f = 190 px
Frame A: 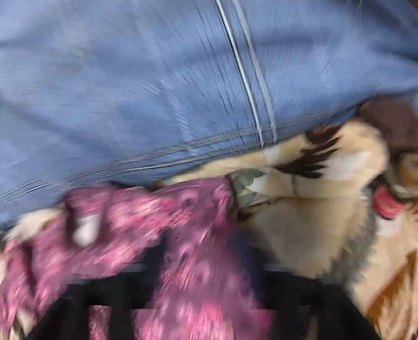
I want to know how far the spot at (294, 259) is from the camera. 164 mm
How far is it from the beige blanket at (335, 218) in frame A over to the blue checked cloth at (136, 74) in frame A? 259 mm
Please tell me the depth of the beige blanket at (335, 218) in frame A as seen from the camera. 171 mm
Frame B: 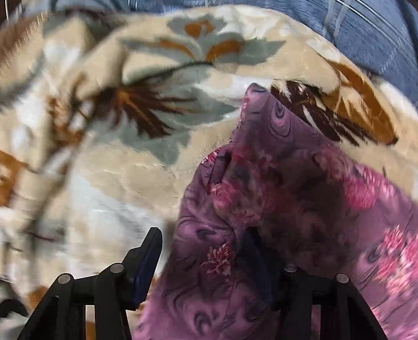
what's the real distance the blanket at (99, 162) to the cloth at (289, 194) 122 mm
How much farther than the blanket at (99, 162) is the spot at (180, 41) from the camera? 22 mm
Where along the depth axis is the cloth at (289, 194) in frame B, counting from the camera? 103 mm
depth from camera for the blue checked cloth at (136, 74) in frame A 161 mm
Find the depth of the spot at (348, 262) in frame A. 141 mm
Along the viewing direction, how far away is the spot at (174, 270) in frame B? 98 mm
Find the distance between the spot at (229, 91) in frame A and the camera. 171 mm
